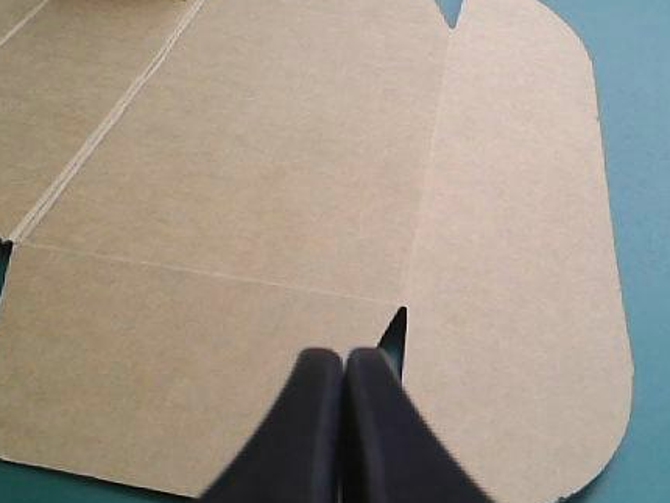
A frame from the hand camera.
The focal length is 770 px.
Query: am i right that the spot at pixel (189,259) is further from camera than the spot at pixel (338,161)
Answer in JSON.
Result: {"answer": false}
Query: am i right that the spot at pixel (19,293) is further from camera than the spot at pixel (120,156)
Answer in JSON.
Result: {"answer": false}
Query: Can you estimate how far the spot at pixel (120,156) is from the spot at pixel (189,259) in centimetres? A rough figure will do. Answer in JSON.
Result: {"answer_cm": 9}
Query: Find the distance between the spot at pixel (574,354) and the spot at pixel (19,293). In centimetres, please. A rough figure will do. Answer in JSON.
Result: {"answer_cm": 25}
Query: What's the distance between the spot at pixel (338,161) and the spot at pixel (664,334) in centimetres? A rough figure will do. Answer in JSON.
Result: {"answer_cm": 19}
